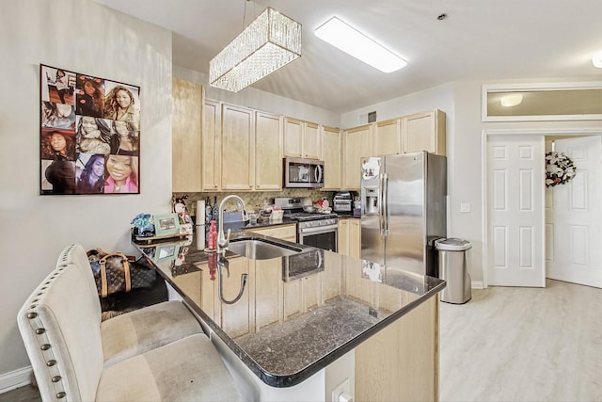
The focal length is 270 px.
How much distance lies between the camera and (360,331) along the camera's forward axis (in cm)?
80

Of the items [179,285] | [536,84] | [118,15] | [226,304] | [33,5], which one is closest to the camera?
[226,304]

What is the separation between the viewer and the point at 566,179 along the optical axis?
4008 mm

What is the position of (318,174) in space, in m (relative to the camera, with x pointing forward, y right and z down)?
(4.35, 0.28, -0.42)

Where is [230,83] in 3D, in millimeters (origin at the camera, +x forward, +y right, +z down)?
(2184, -566, -950)

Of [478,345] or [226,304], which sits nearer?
[226,304]

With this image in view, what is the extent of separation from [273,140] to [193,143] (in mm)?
1144

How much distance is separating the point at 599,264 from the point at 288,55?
16.5 ft

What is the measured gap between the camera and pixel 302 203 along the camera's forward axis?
4660mm

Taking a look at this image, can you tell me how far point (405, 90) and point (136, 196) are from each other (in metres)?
3.85

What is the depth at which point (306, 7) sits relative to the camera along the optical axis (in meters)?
2.20

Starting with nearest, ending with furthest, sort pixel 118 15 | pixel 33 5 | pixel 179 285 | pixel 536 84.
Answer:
pixel 179 285, pixel 33 5, pixel 118 15, pixel 536 84

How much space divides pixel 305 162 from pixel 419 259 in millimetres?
2064

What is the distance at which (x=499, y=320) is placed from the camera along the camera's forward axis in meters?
2.77

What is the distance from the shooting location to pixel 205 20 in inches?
94.3

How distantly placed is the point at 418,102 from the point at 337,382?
4.28 m

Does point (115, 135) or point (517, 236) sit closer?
point (115, 135)

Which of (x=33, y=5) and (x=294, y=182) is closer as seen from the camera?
(x=33, y=5)

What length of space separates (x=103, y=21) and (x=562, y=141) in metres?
5.89

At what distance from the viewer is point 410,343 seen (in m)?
1.19

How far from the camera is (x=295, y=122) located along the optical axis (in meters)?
4.06

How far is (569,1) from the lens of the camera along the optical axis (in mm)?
2186

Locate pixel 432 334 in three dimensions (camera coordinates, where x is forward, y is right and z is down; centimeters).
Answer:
(132, 64, 65)
